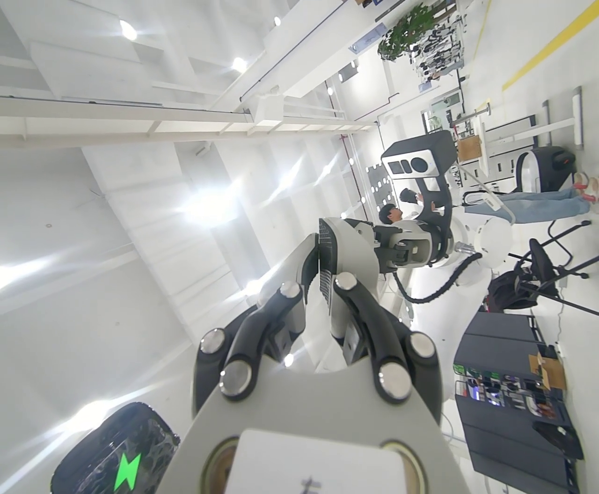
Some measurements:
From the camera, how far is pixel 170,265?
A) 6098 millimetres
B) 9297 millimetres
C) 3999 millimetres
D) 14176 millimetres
C
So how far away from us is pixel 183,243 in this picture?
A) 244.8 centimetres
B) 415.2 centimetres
B
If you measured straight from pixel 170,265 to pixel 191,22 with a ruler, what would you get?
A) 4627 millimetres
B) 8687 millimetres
A
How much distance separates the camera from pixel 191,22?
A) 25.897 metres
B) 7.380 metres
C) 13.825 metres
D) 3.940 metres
D
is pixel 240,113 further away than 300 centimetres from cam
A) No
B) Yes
B
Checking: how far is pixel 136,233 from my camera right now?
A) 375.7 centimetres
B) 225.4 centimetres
A
